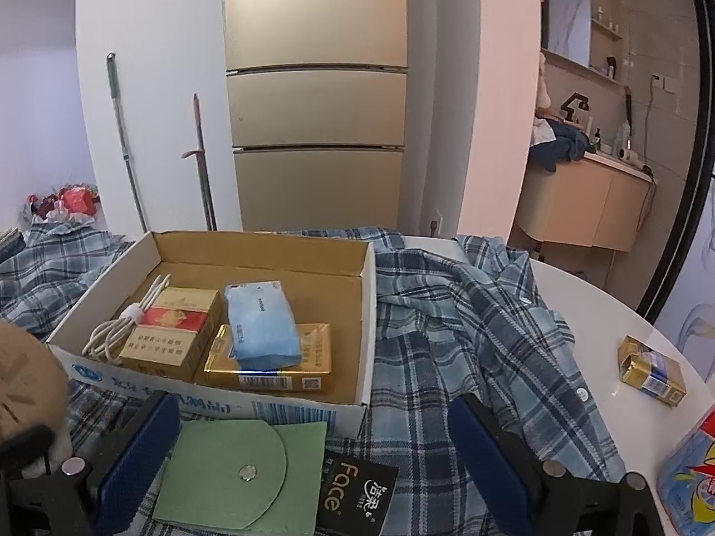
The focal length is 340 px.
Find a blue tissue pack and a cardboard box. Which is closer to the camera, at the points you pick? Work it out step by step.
Blue tissue pack: pixel (260, 316), depth ≈ 21.6 cm
Cardboard box: pixel (328, 279), depth ≈ 33.3 cm
Comparison: 21.6 < 33.3
Closer to the camera: blue tissue pack
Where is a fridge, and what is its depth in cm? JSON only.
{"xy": [350, 33], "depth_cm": 73.2}
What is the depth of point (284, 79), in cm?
82.6
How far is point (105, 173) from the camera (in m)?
1.480
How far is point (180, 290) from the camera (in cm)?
28.6
